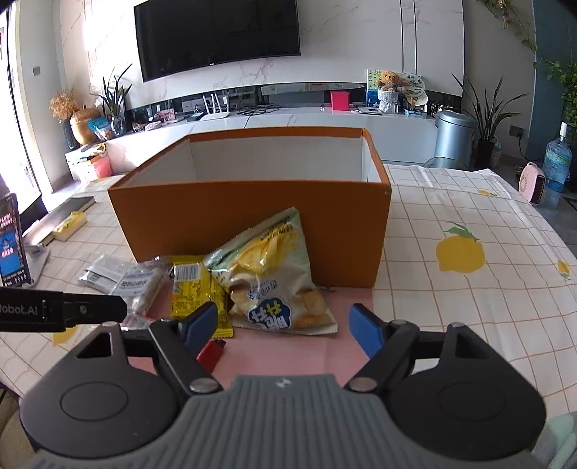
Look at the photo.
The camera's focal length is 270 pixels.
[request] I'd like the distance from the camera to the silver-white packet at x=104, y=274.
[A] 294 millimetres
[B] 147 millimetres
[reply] A
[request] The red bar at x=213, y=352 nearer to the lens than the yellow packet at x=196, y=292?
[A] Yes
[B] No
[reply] A
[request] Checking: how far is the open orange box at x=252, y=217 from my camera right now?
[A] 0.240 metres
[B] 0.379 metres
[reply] A
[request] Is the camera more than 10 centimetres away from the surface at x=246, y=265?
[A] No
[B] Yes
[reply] B
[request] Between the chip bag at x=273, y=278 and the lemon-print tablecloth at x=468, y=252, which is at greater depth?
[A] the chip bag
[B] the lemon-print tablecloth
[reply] B
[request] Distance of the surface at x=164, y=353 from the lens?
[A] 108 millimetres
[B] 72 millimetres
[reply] B
